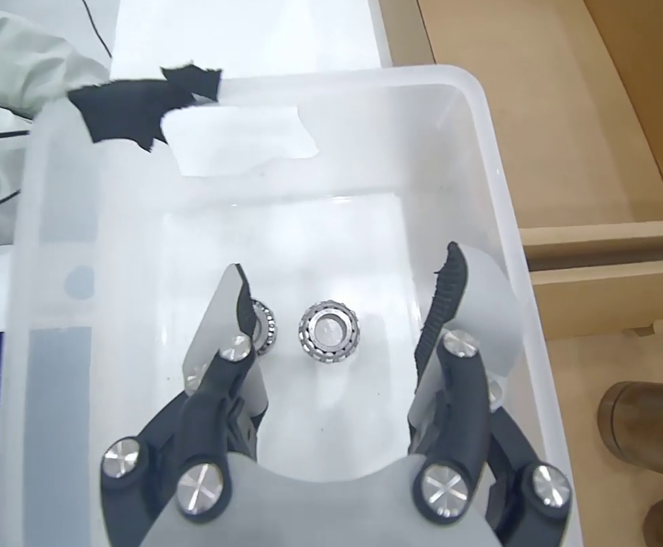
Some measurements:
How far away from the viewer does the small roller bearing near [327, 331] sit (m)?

0.199

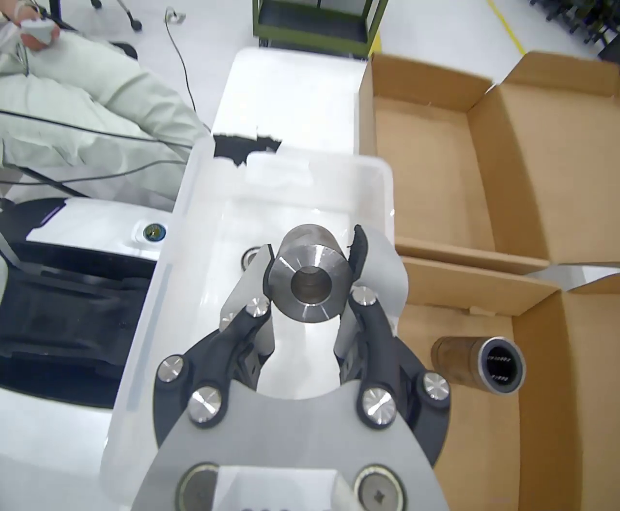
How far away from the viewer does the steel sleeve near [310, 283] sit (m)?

0.109

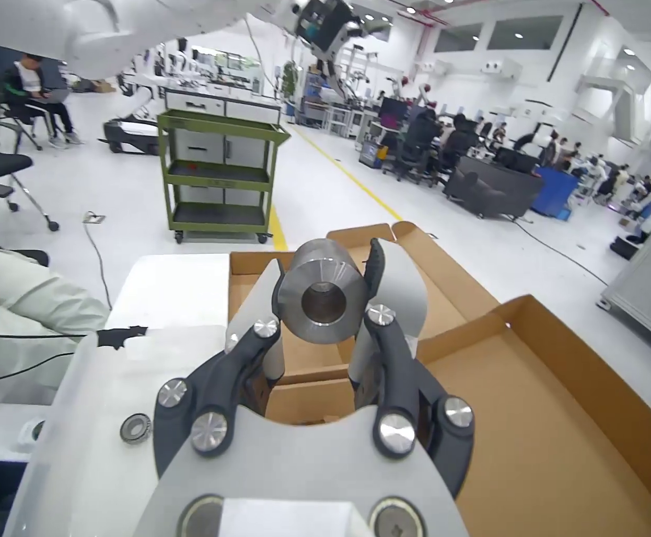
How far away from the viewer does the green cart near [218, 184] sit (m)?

1.468

